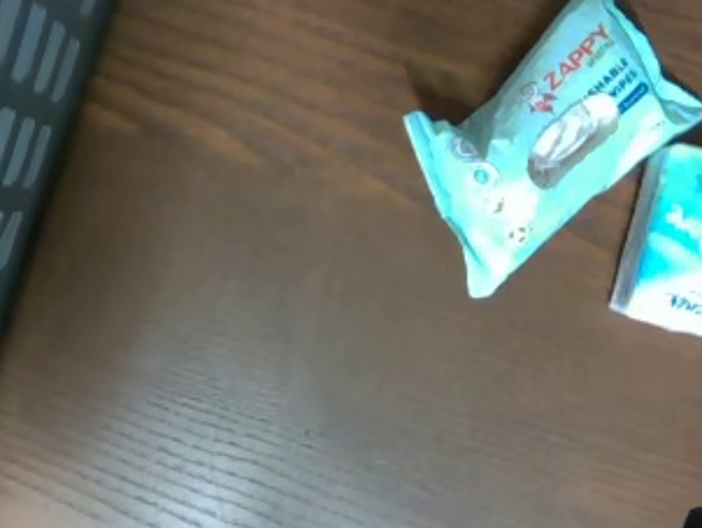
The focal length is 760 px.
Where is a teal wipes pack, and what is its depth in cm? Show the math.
Location: (586, 110)
Endpoints: (440, 211), (655, 57)
Size in pixels = sqrt((655 - 440)^2 + (211 - 57)^2) = 264 px
Real size ≈ 10.4 cm
Distance from the camera = focal length * real size / size in pixels = 760 * 10.4 / 264 = 29.9 cm
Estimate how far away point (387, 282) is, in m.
0.34
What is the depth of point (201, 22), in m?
0.34
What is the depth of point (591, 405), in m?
0.34
